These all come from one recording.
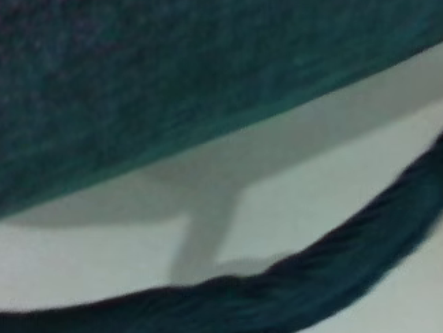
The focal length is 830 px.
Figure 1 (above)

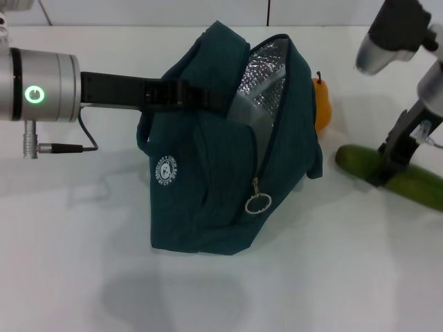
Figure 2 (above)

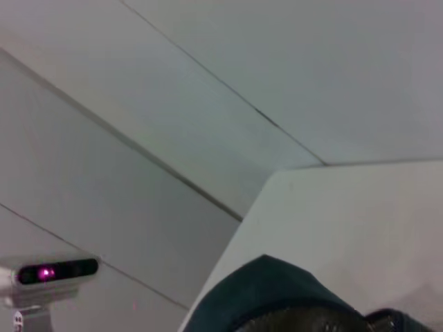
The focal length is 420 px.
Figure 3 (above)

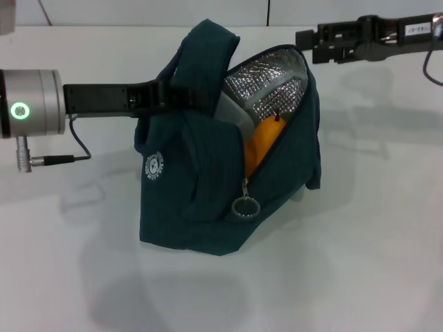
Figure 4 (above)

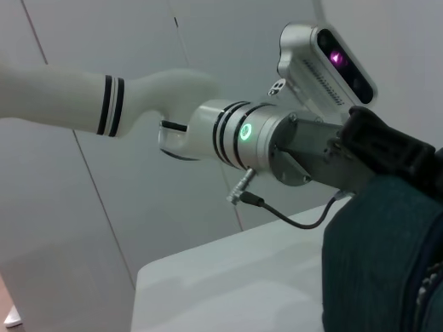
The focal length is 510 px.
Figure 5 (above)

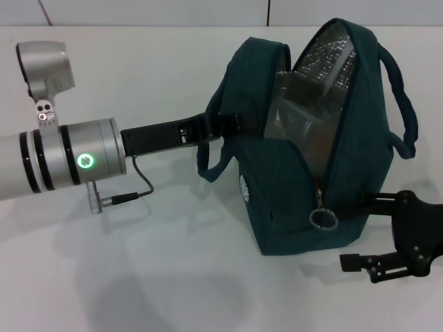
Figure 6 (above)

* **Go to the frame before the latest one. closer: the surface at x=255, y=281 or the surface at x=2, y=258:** the surface at x=255, y=281
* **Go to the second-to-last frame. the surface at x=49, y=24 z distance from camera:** 1.34 meters
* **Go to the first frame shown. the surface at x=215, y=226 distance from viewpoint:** 0.21 meters
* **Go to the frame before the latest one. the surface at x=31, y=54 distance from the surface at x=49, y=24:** 0.09 meters
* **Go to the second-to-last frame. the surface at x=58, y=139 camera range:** 1.37 meters
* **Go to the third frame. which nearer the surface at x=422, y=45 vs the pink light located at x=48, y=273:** the surface at x=422, y=45
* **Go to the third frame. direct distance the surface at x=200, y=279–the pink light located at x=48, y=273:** 0.98 meters
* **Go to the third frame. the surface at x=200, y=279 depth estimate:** 1.35 meters
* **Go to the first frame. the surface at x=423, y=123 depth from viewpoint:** 0.21 meters
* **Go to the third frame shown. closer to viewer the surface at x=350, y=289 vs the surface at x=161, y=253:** the surface at x=350, y=289
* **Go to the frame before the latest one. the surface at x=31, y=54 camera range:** 1.35 meters
